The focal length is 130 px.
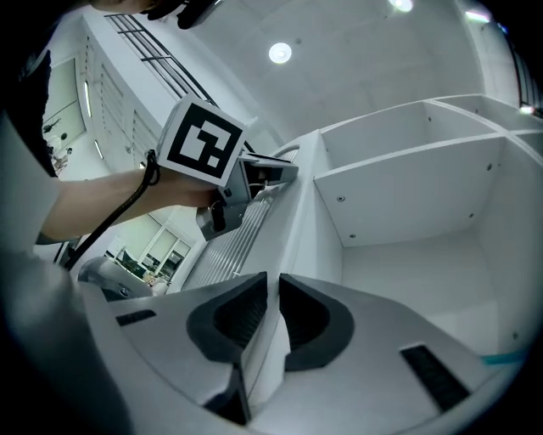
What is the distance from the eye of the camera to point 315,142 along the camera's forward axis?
0.306 metres

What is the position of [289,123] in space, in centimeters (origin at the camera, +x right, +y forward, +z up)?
(54.9, 383.8, 310.2)

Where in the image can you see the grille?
(234, 241)

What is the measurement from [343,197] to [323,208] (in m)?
0.041

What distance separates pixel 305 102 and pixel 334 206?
469.4 centimetres

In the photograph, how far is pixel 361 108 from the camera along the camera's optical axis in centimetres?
273.4

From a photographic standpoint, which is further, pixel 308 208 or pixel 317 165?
pixel 317 165

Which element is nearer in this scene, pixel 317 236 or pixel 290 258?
pixel 290 258

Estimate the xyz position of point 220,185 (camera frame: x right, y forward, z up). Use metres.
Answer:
(-0.051, 0.115, 0.027)

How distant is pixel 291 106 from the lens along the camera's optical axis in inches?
135.52

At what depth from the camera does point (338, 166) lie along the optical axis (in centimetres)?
45.0

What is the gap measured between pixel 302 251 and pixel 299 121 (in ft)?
16.003

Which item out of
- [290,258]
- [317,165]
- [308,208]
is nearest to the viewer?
[290,258]

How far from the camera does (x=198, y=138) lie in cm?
8.7

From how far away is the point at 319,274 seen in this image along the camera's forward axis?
0.158 m

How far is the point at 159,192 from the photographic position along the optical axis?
4.33 inches

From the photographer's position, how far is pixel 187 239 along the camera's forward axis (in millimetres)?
5361

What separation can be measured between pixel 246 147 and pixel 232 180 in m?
2.645
